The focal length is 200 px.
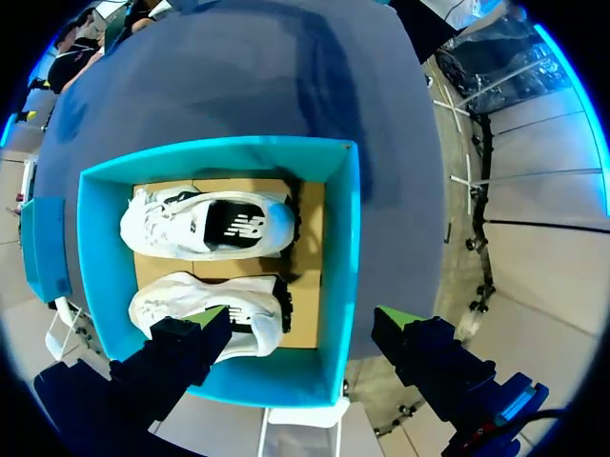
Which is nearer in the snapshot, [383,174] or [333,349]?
[333,349]

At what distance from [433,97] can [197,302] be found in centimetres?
183.5

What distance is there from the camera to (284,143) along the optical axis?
15.8 centimetres

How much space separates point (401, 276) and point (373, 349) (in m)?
0.157

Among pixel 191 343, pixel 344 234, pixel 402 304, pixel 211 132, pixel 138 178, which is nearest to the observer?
pixel 191 343

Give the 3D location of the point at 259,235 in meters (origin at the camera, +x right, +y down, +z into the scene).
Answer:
(-0.055, 0.003, 0.250)

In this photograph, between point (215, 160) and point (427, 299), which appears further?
point (427, 299)

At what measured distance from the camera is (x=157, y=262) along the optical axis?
289 millimetres

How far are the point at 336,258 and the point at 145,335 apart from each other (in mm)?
370

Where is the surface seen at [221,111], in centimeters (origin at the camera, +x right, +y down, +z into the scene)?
(-14.1, -21.0, 28.3)

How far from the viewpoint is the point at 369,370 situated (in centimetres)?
120.2

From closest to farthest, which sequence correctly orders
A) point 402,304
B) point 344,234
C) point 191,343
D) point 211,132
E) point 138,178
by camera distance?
point 191,343
point 344,234
point 138,178
point 211,132
point 402,304

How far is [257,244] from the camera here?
18.9 cm

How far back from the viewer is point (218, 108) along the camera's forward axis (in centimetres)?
28.2

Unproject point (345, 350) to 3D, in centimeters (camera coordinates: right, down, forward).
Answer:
(4.2, 11.8, 17.4)

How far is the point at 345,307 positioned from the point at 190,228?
17.4 centimetres

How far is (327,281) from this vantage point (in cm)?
26.2

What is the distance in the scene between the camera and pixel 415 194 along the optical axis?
310 mm

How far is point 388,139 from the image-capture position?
30.1cm

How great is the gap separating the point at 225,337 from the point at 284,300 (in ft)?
0.676

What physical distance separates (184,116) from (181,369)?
1.283 ft

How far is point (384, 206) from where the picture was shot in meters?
0.309

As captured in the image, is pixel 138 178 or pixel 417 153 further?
pixel 417 153
